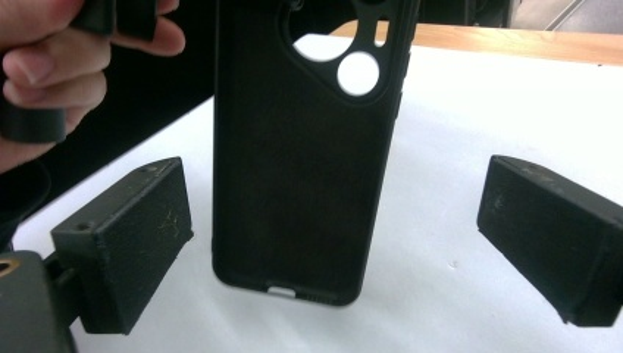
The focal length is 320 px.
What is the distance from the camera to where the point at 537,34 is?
1.277 ft

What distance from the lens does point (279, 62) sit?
13.5 cm

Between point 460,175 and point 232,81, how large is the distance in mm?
188

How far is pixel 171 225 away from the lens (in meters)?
0.082

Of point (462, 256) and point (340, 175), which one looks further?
point (462, 256)

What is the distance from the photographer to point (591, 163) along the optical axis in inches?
8.66

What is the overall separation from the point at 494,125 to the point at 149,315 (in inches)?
12.53

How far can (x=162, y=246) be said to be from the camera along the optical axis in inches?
3.09

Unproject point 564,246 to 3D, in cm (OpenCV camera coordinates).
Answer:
(5.6, 1.5, 6.9)

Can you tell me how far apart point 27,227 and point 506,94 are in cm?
52.7

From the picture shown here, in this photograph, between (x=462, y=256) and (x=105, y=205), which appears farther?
(x=462, y=256)

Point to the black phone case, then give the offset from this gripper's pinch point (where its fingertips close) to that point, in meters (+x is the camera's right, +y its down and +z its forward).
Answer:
[309,169], offset (-0.010, -0.009, 0.035)

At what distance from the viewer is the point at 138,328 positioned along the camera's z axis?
0.233m

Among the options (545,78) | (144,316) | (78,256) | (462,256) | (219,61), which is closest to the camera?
(78,256)

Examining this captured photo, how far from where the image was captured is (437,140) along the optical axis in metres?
0.280

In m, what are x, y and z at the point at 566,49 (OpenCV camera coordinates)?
(0.284, -0.141, 0.353)

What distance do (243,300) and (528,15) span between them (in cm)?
195.8

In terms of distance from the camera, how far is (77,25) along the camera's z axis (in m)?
0.126
